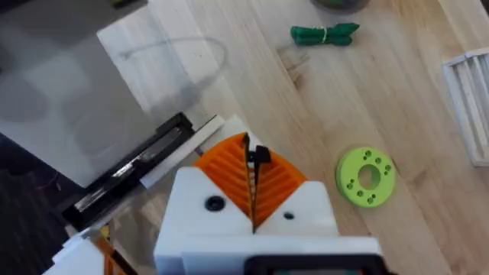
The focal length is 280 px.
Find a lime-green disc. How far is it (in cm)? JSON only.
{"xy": [364, 156], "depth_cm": 41.5}
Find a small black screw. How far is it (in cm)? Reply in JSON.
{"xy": [215, 202], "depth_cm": 14.0}
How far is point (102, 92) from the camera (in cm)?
13.8
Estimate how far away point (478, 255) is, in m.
0.452
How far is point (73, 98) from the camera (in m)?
0.130
